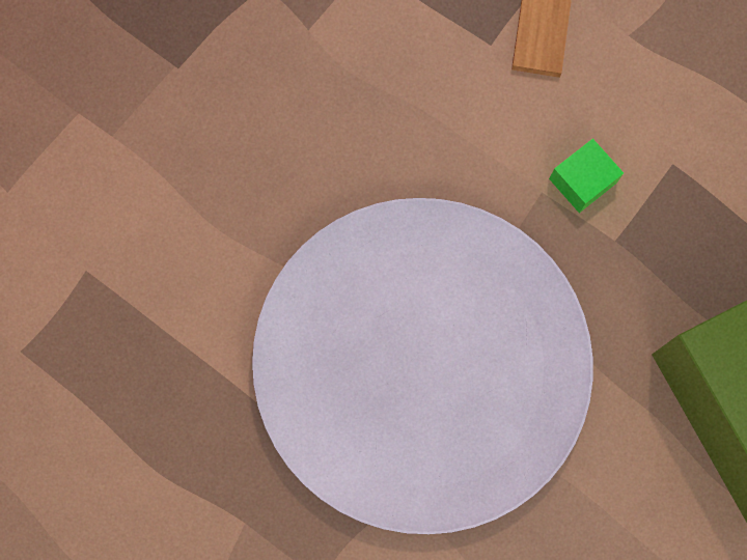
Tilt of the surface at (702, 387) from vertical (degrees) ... 1 deg
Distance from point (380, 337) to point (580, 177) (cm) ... 13.8 centimeters
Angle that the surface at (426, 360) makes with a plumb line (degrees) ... 90 deg
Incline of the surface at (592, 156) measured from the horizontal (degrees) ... 0 deg
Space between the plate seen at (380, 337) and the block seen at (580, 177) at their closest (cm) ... 3.3 centimeters
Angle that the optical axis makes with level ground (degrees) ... 75 deg
